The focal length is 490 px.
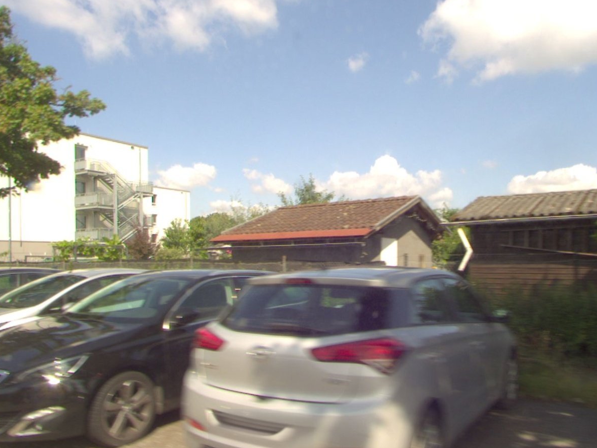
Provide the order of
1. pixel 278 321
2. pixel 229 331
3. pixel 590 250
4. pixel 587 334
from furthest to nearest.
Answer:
pixel 590 250, pixel 587 334, pixel 278 321, pixel 229 331

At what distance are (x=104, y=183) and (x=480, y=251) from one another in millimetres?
40916

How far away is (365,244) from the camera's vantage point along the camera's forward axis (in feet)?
37.1

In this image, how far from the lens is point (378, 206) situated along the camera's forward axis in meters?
14.0

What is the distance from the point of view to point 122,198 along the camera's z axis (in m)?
44.6

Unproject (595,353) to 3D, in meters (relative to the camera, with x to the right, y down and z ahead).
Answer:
(4.49, 1.86, 7.00)

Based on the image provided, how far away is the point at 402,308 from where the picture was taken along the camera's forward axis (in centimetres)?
313

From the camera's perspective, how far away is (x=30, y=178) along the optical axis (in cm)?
1154

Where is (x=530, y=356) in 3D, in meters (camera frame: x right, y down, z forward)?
(3.71, 2.03, 7.50)

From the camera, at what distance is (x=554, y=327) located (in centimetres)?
731

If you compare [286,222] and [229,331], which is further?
[286,222]

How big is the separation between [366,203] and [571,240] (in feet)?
20.8

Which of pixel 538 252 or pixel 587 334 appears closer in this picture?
pixel 587 334

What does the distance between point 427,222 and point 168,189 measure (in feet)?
217

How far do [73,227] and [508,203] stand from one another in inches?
1567

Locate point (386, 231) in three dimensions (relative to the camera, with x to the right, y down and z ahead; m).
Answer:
(2.39, 0.19, 13.15)

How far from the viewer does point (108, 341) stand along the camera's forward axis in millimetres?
4322

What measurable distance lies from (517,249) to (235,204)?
12322mm

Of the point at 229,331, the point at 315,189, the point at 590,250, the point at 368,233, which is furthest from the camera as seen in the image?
the point at 315,189

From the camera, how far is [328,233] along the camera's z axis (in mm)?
12278

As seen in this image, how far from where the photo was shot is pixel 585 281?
25.9 feet

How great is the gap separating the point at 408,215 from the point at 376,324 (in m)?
11.5

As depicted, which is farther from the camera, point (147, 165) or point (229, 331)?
point (147, 165)
